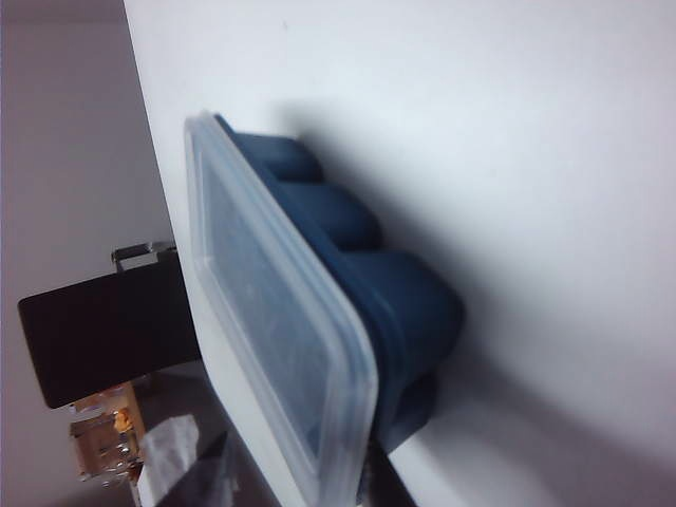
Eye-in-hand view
distance from camera to point (449,89) (mm):
106
3D distance between point (530,446) and point (449,89) (mm):
81
camera range to point (501,392) (mm):
112
depth of point (577,264) (mm):
88
point (97,181) camera depth (mm):
2562
point (640,445) or point (530,446) farther away:
point (530,446)
point (365,48) range from camera (mm):
129
